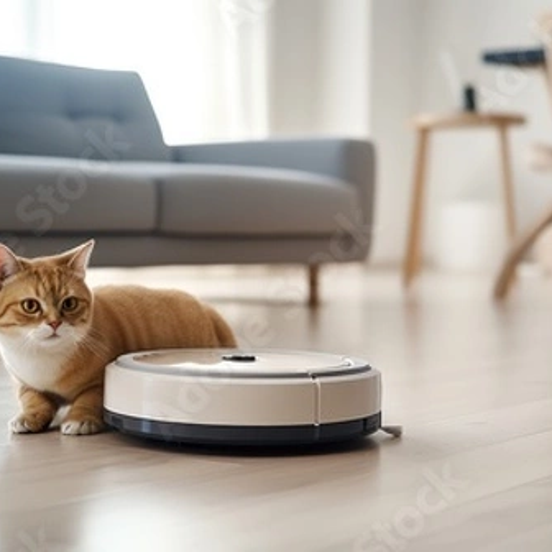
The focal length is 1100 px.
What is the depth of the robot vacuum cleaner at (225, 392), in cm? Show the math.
Endpoints: (104, 393), (382, 400)
Physical size ≈ 29.1 cm
Apparent size = sqrt((382 - 104)^2 + (400 - 393)^2) = 278 px
Depth = focal length * physical size / apparent size = 1100 * 29.1 / 278 = 115.1 cm
